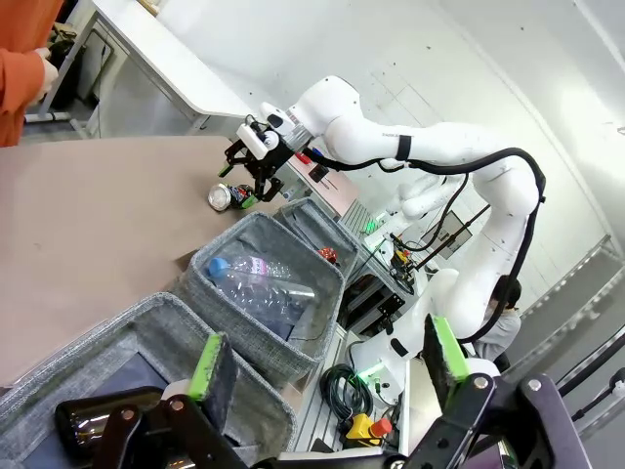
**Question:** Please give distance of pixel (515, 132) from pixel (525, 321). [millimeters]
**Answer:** 2016 mm

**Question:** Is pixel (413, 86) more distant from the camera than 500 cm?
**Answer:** No

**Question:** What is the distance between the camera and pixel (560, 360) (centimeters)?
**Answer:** 251.0 cm

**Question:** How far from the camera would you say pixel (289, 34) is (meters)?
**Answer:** 2.553 m

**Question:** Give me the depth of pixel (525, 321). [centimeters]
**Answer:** 332.2 cm

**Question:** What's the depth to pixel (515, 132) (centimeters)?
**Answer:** 281.8 cm

